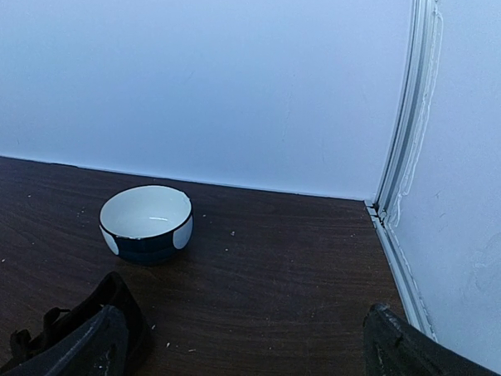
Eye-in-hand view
<question>How far ahead along the tool axis is the black shoe at (113, 292) from the TCP? Use metres. Roughly is fine. Just the number.</question>
<answer>0.08</answer>
<question>sideways offset the black shoe at (113, 292) vs gripper
Use metres. Roughly is fine.</question>
<answer>left: 0.11</answer>
